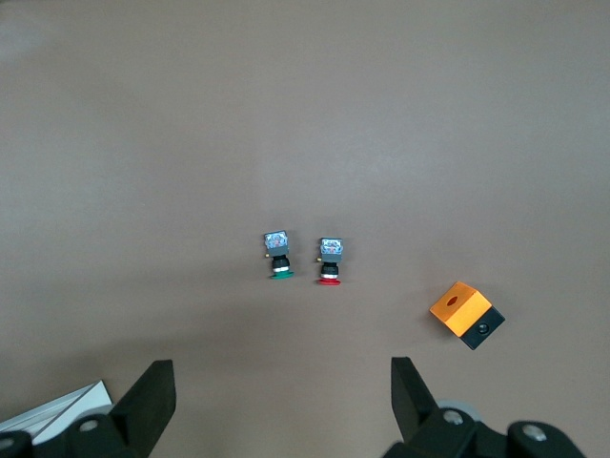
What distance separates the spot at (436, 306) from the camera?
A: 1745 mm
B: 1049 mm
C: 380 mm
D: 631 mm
D: 631 mm

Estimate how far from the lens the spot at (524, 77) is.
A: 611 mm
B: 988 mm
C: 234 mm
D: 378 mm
A: 611 mm

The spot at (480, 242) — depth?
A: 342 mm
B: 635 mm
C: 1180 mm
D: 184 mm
B: 635 mm

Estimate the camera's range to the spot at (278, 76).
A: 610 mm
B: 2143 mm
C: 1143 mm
A: 610 mm

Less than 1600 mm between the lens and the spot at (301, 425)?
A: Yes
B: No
A: Yes

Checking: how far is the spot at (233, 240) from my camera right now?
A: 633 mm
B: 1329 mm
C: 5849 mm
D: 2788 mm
A: 633 mm

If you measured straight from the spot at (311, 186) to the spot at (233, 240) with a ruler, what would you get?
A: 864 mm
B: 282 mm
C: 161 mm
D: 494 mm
C: 161 mm

